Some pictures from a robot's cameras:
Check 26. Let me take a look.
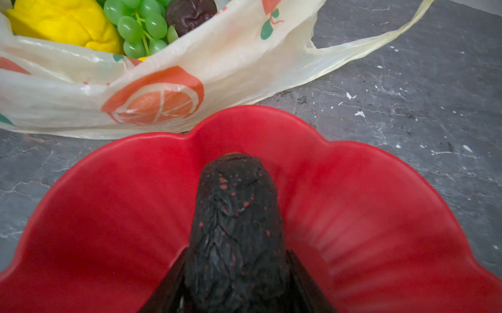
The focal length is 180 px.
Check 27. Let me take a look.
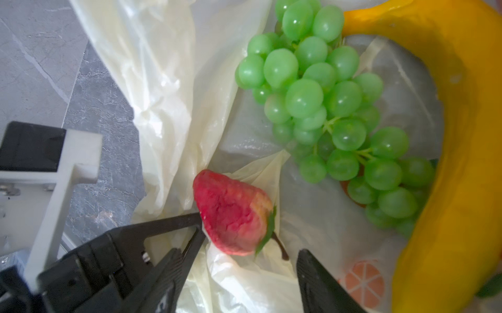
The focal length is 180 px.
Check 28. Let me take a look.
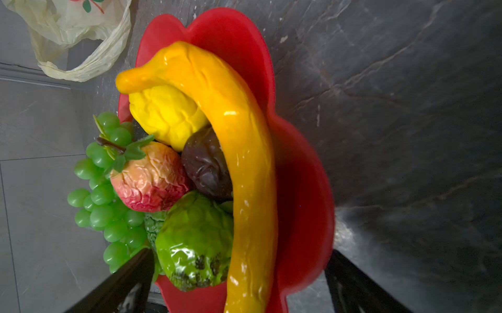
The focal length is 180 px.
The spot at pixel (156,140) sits 14.0 centimetres from the camera.
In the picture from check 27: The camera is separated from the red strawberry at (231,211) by 12.9 centimetres.
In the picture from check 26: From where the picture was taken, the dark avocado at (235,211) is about 6.7 centimetres away.
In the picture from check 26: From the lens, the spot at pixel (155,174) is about 10.8 centimetres away.
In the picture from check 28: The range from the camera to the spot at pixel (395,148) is 9.6 centimetres.
